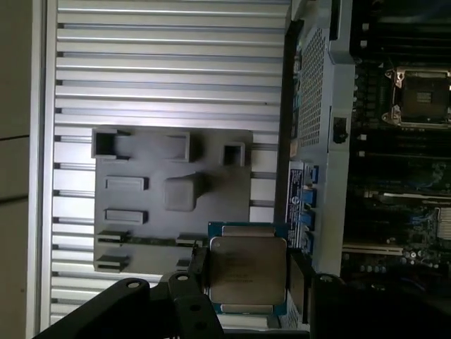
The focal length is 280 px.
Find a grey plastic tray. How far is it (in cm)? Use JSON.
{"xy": [173, 200], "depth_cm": 24.9}
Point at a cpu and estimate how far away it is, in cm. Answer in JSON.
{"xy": [246, 272], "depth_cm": 15.6}
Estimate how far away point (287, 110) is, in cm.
36.4
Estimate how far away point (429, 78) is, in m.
0.352
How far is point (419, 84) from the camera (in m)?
0.352
